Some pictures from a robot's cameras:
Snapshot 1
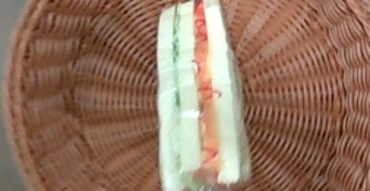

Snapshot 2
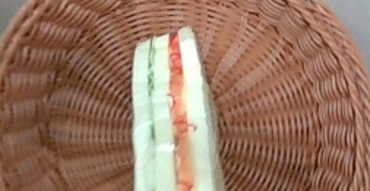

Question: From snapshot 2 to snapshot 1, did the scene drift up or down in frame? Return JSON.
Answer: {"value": "up"}

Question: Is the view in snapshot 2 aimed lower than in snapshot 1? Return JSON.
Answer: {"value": "no"}

